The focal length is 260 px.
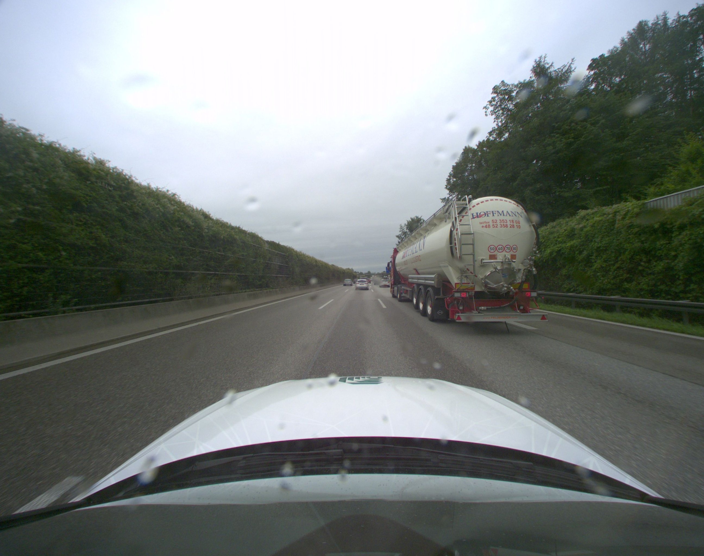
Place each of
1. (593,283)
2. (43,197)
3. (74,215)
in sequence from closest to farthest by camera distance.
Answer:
1. (43,197)
2. (74,215)
3. (593,283)

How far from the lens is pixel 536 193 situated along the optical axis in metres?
6.13

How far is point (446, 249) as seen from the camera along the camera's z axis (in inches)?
280

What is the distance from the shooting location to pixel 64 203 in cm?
641

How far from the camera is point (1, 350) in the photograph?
4.69 m

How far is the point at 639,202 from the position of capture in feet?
34.8

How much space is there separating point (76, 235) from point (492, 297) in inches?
457

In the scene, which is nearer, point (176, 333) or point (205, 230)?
point (176, 333)

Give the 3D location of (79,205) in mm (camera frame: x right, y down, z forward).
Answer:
(-7151, -1803, 6791)

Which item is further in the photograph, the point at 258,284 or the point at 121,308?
the point at 258,284

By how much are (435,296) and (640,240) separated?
8513 mm

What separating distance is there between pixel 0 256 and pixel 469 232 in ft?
31.7

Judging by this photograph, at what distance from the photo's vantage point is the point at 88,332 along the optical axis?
20.3ft

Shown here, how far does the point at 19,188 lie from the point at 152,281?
4.08 metres

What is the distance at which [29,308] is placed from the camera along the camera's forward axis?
5.69m

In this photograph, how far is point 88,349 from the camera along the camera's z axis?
600 centimetres

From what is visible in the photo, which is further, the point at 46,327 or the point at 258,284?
the point at 258,284

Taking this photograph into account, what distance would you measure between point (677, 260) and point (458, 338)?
8.56 meters

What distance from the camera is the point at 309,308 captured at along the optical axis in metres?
13.8

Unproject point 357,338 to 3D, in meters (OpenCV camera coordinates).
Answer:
(0.03, 1.58, 6.73)

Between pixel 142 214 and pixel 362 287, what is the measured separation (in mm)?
27301

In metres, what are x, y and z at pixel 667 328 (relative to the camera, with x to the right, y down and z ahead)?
(8.86, 1.48, 7.52)

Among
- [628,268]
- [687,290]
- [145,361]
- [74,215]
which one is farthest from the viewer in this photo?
[628,268]
